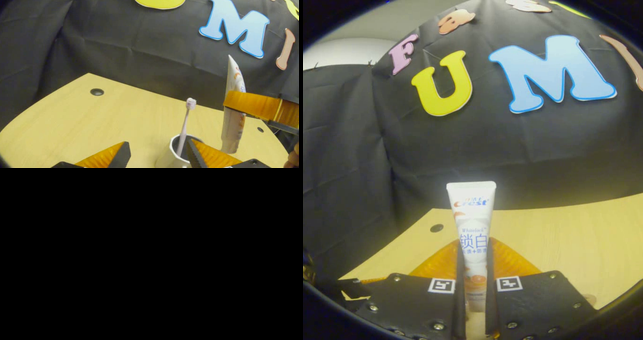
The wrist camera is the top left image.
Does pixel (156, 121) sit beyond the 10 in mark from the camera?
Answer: yes
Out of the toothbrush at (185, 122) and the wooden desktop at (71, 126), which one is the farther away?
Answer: The wooden desktop is farther.
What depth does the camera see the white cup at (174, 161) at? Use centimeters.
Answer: Approximately 18.3 cm.
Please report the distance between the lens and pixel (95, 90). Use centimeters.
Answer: 50.6 cm from the camera.
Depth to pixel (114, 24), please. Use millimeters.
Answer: Looks like 620 mm.
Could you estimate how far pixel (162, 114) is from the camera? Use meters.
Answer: Roughly 0.466 m from the viewpoint.
